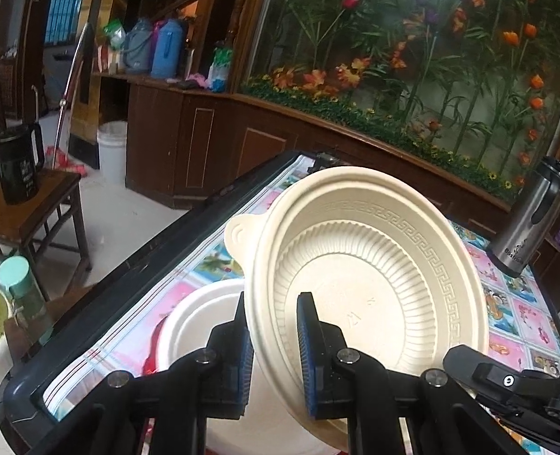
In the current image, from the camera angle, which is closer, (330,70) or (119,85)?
(330,70)

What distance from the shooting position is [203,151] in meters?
1.491

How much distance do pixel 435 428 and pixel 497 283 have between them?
616 mm

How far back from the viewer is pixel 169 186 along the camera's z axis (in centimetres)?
153.7

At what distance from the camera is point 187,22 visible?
1.264 metres

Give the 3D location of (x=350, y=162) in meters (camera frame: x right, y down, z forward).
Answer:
(0.334, -0.307, 1.329)

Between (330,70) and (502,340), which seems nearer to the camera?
(502,340)

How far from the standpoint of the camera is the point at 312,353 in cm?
8.4

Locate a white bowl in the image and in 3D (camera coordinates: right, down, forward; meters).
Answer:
(204,320), at (-0.050, 0.062, 0.182)

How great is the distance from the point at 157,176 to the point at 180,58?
2.240 ft

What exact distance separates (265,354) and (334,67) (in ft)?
4.516

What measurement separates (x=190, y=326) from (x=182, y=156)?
1.439 metres

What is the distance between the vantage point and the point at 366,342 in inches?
5.82

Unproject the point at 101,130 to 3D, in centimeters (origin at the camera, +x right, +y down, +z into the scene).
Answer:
(-117.9, -64.2, 158.0)

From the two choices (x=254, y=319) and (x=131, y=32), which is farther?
(x=131, y=32)

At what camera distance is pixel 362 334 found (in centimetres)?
15.0

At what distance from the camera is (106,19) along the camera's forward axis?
1.211 meters

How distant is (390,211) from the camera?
0.166m
